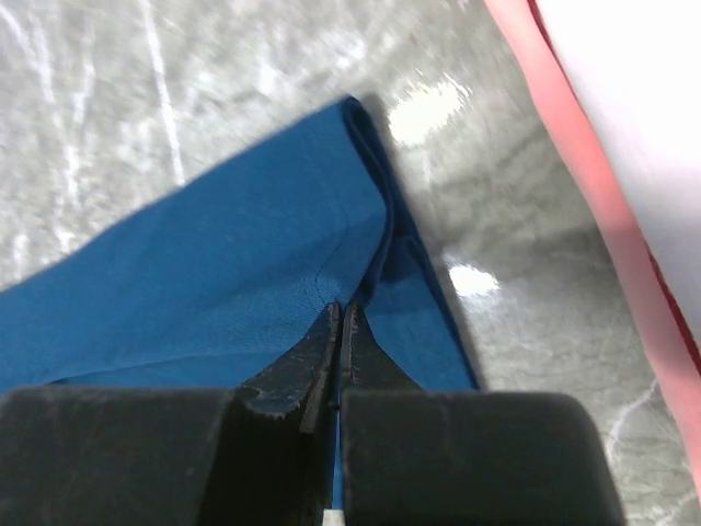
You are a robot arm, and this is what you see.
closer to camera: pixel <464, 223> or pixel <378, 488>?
pixel <378, 488>
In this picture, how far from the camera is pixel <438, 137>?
16.0 centimetres
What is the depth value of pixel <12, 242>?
35.8 centimetres
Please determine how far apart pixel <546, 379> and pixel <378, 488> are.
16.3 centimetres
